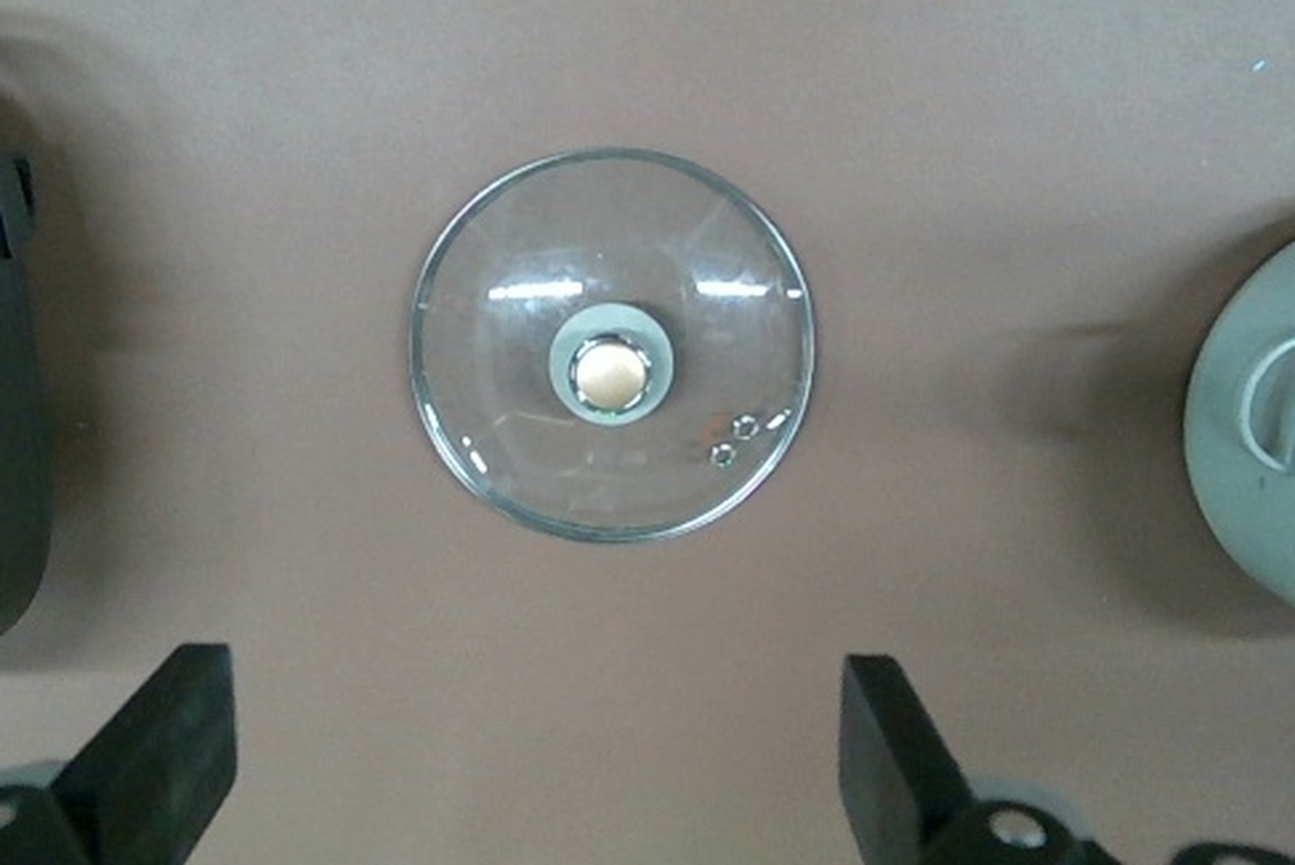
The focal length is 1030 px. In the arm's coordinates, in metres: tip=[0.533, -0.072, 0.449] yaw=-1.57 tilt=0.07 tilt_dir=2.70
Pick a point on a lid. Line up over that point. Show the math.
Lid: pixel (610, 310)
Going straight down, the gripper lands at: (607, 321)
Offset right in the picture: about 0.002 m
Offset up in the picture: about 0.006 m
Picture right, in the arm's axes = (cos(yaw), sin(yaw)) = (cos(-1.57), sin(-1.57)) = (0.001, -1.000)
Picture up, in the arm's axes = (-sin(yaw), cos(yaw)) = (1.000, 0.001)
Move = offset right * picture right + offset up * picture up = 0.002 * (0.001, -1.000) + 0.006 * (1.000, 0.001) = (0.006, -0.002) m
Goal = tip + move = (0.533, -0.072) + (0.006, -0.002) = (0.539, -0.074) m
Length of the move = sqrt(0.006^2 + (-0.002)^2) = 0.006 m
Lined up to begin with (within 0.02 m)? 0.006 < 0.02, so yes
